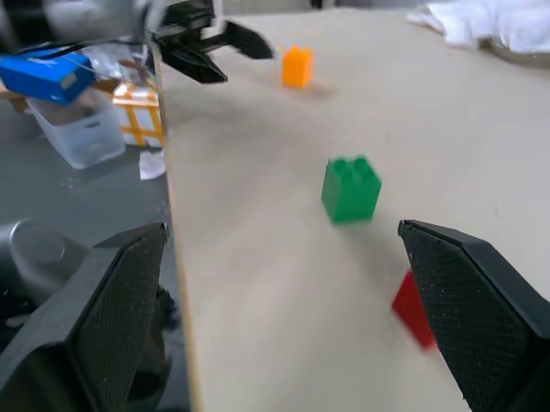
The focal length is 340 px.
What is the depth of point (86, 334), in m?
0.06
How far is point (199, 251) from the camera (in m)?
0.23
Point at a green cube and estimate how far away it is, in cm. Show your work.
Position in the image: (352, 184)
Edge pixels: (349, 160), (353, 220)
Size in pixels = sqrt((353 - 349)^2 + (220 - 160)^2) = 60 px
Physical size ≈ 4.5 cm
Distance = focal length * physical size / size in pixels = 340 * 4.5 / 60 = 25.5 cm
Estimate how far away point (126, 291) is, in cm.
7.4
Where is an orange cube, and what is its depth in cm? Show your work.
Position in the image: (298, 59)
Edge pixels: (298, 46), (298, 87)
Size in pixels = 87 - 46 = 41 px
Physical size ≈ 5.0 cm
Distance = focal length * physical size / size in pixels = 340 * 5.0 / 41 = 41.5 cm
